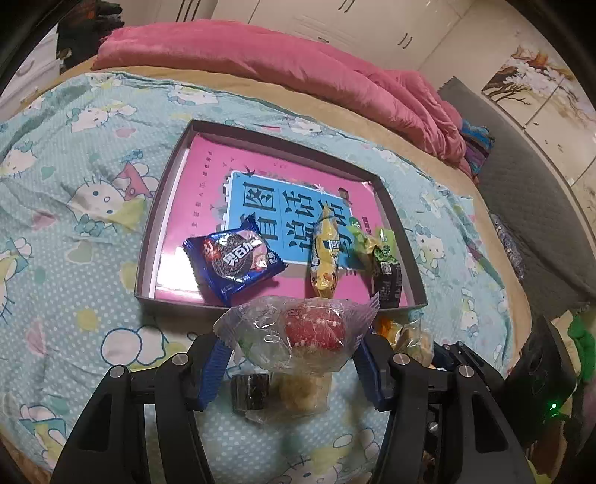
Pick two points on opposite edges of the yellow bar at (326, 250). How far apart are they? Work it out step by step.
Physical size ≈ 2.7 cm
Edge pixels: (311, 250), (339, 251)
Size in pixels = √((339 − 311)² + (251 − 250)²) = 28 px
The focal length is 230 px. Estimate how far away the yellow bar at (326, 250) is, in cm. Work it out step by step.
Distance from the camera = focal length × physical size / size in pixels = 230 × 2.7 / 28 = 22.2 cm
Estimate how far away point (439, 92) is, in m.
1.41
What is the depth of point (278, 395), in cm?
14.9
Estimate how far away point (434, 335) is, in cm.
26.2
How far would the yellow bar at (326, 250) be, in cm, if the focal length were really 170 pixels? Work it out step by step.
Distance from the camera = focal length × physical size / size in pixels = 170 × 2.7 / 28 = 16.4 cm
